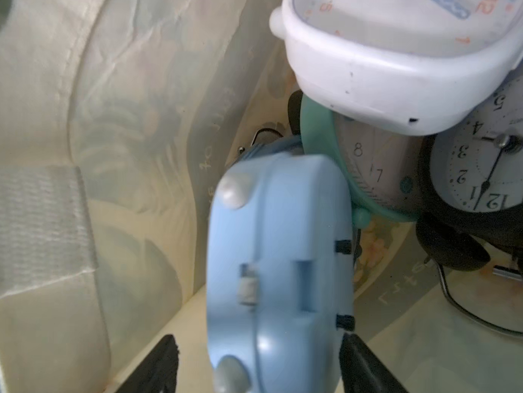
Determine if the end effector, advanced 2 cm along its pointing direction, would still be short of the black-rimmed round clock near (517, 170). yes
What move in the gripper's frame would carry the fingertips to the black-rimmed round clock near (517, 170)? right: 4.2 in; up: 2.1 in; forward: 1.4 in
